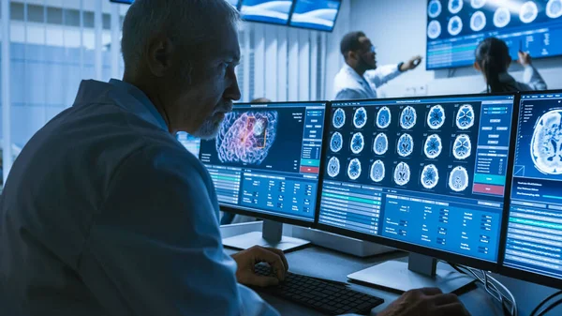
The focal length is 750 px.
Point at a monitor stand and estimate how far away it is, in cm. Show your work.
Pixel: (412, 275)
Edge pixels: (348, 275), (473, 278)
Apparent size = sqrt((473 - 348)^2 + (278 - 275)^2) = 125 px
True size: about 34.3 cm
Depth = focal length * true size / apparent size = 750 * 34.3 / 125 = 205.8 cm
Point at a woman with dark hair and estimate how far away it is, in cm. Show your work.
Pixel: (500, 65)
Edge pixels: (476, 50), (545, 89)
Apparent size = sqrt((545 - 476)^2 + (89 - 50)^2) = 79 px
True size: about 43.1 cm
Depth = focal length * true size / apparent size = 750 * 43.1 / 79 = 409.2 cm
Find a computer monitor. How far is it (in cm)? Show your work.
Pixel: (419, 176)
Edge pixels: (321, 180), (507, 174)
Apparent size = sqrt((507 - 321)^2 + (180 - 174)^2) = 186 px
True size: about 49.8 cm
Depth = focal length * true size / apparent size = 750 * 49.8 / 186 = 200.8 cm
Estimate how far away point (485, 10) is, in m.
4.59
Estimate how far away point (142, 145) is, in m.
1.48
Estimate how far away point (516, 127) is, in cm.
183.8
